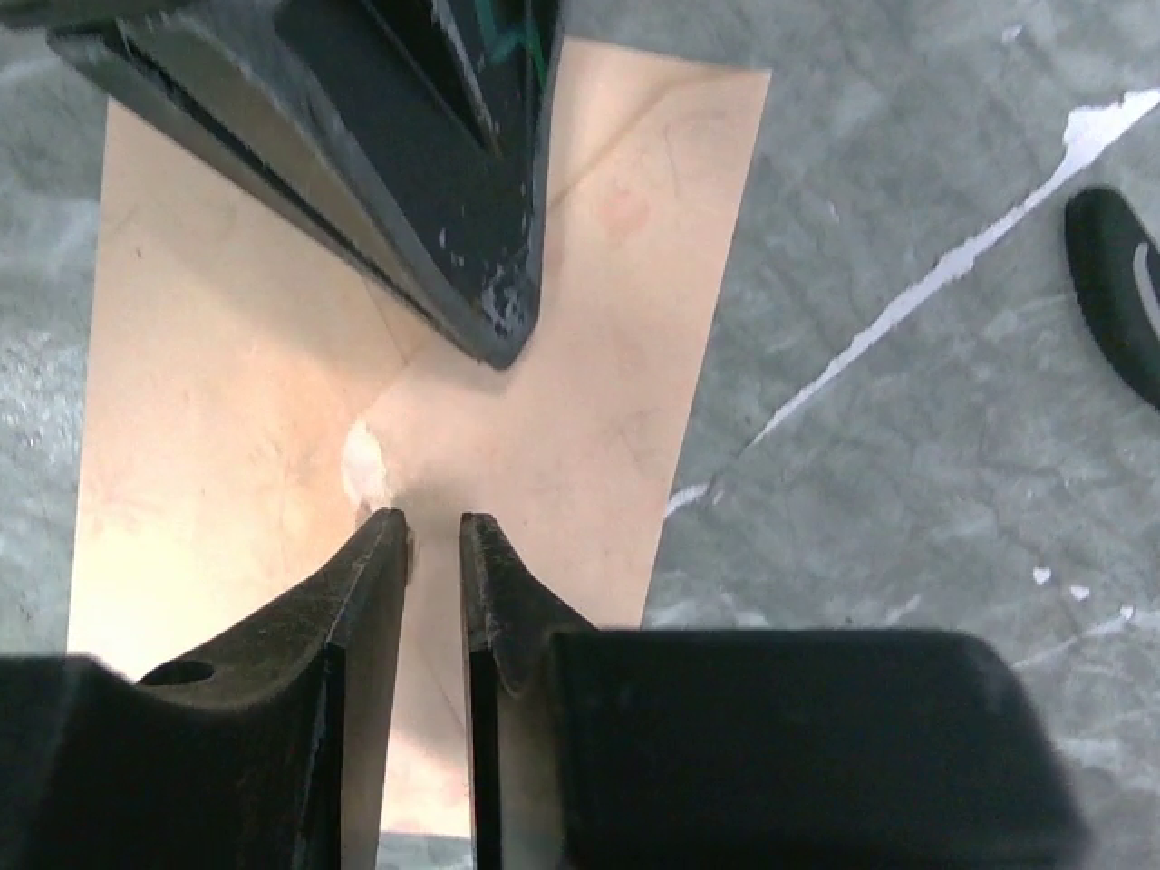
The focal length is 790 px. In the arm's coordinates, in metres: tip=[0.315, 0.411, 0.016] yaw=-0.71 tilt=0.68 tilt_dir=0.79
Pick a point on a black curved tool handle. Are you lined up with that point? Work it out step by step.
Black curved tool handle: pixel (1151, 321)
Spot straight below the gripper: (433, 521)
Error right in the picture ≈ 0.136 m
Error up in the picture ≈ 0.039 m
Picture right, in the arm's axes = (cos(yaw), sin(yaw)) = (cos(-0.71), sin(-0.71)) = (0.758, -0.652)
Picture up, in the arm's axes = (-sin(yaw), cos(yaw)) = (0.652, 0.758)
Move = error right · picture right + error up · picture up = 0.136 · (0.758, -0.652) + 0.039 · (0.652, 0.758) = (0.129, -0.059) m
New position = tip + move = (0.315, 0.411) + (0.129, -0.059) = (0.444, 0.352) m
Length of the move = √(0.129² + (-0.059)²) = 0.142 m
Lined up (within 0.02 m)? 0.142 ≥ 0.02, so no
